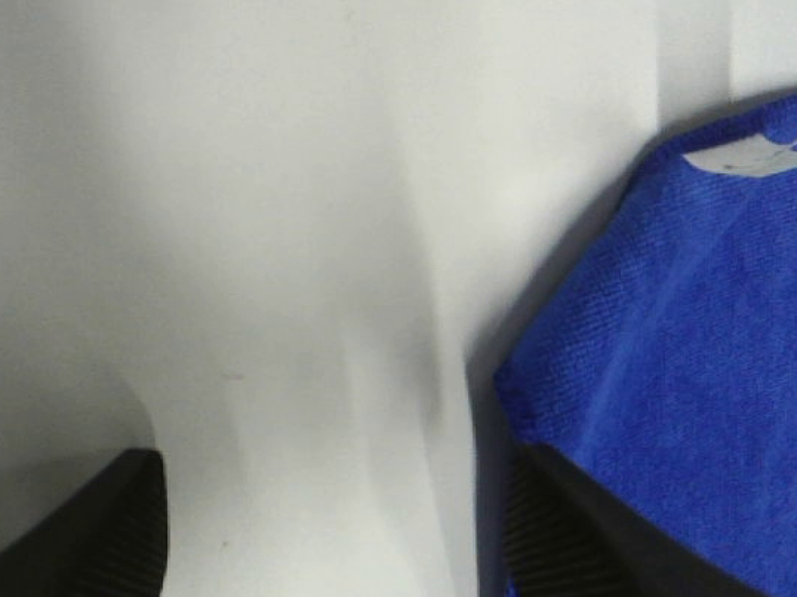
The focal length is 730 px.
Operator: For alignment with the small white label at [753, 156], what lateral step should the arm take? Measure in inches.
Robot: 3.6 inches right, roughly.
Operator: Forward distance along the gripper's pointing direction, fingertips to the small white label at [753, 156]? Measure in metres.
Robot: 0.058 metres more.
